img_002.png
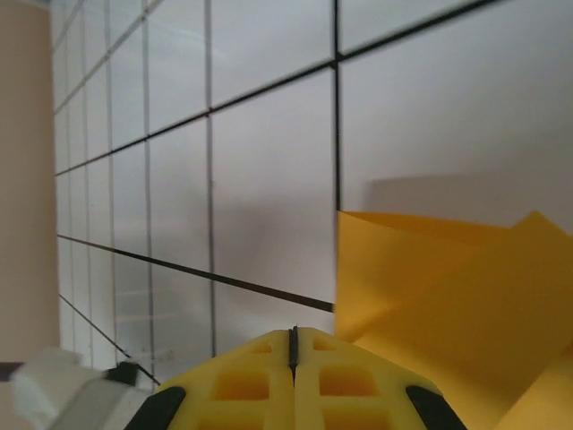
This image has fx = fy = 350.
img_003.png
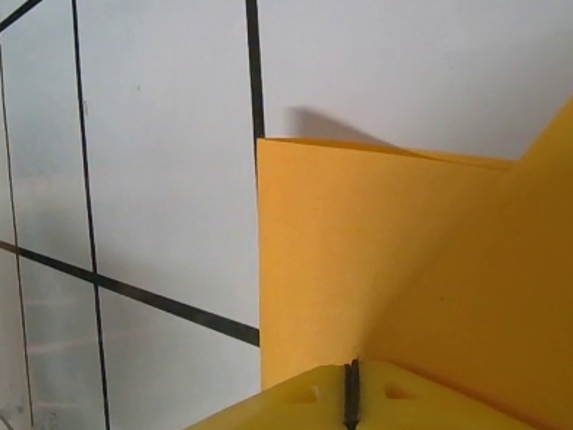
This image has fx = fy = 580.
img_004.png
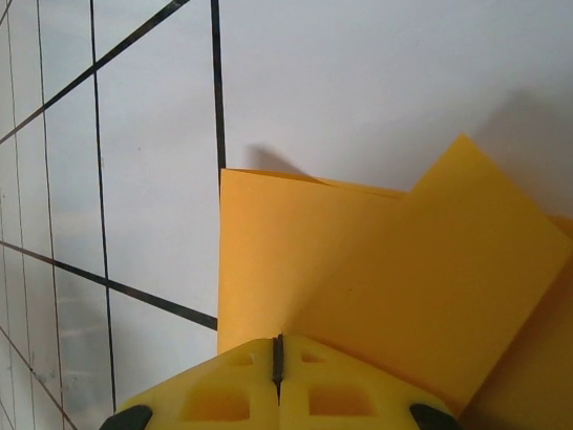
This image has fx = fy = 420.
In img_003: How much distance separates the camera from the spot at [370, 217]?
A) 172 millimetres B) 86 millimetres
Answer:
B)
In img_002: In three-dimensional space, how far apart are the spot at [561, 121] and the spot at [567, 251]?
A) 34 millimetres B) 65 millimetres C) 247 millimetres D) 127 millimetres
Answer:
A)
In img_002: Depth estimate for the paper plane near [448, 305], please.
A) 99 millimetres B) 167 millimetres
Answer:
A)
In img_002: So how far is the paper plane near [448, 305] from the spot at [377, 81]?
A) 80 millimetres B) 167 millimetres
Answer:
A)
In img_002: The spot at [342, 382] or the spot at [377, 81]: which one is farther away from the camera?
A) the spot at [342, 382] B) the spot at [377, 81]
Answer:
B)
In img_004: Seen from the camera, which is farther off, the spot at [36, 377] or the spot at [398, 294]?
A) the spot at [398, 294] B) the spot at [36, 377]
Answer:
B)
